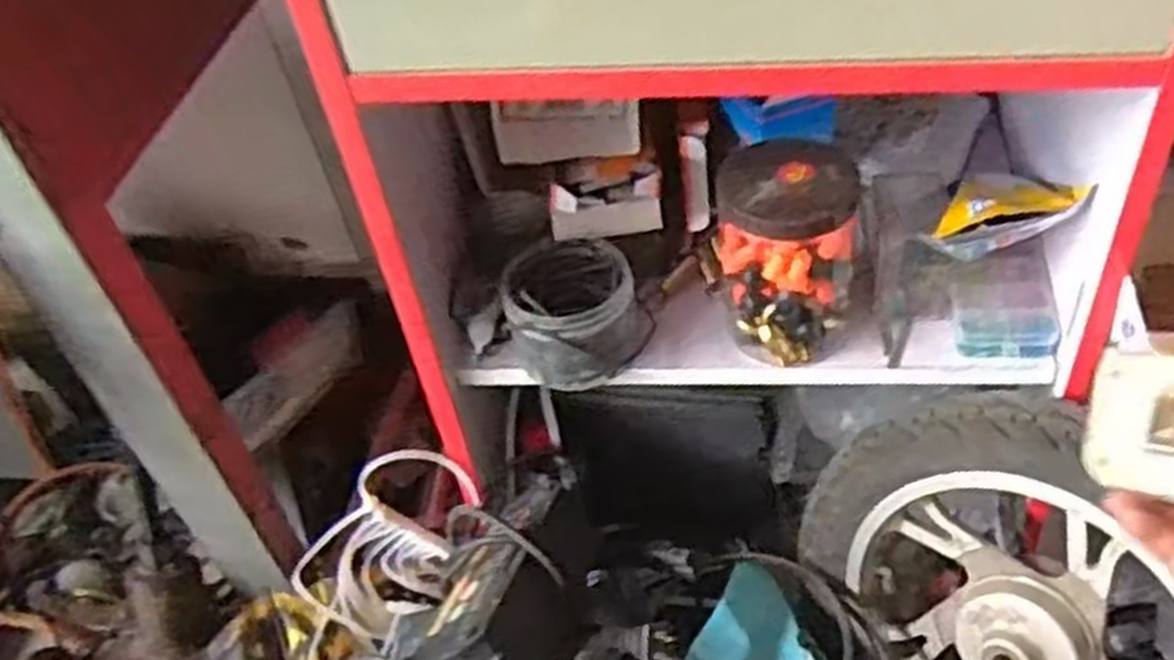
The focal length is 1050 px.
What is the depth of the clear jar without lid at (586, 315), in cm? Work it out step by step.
Endpoints: (540, 243), (601, 384)
Actual size: about 10.0 cm
Apparent size = sqrt((601 - 540)^2 + (384 - 243)^2) = 154 px
Depth = focal length * actual size / apparent size = 1050 * 10.0 / 154 = 68.2 cm
